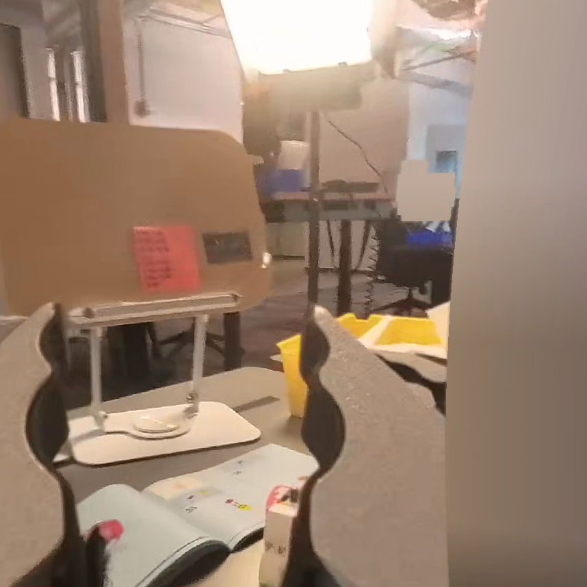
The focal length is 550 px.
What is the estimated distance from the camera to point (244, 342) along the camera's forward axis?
164.94 inches

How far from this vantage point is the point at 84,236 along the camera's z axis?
599 mm

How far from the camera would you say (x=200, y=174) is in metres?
0.711

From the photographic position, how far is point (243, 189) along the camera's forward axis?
750 millimetres

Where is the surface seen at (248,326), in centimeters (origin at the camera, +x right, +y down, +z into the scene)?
(-42.6, 30.8, 477.8)

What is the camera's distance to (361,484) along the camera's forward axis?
82 mm

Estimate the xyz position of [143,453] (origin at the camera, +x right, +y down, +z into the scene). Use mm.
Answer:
(-171, 182, 585)

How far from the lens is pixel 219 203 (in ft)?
2.364

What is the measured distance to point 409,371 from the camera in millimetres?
507

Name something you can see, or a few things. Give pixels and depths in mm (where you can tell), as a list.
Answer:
- open booklet [189,518]: 444 mm
- red sticky note [165,256]: 657 mm
- yellow bin [293,369]
- book stand [125,220]: 634 mm
- small white brick model [278,540]

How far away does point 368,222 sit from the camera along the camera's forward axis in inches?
159.49
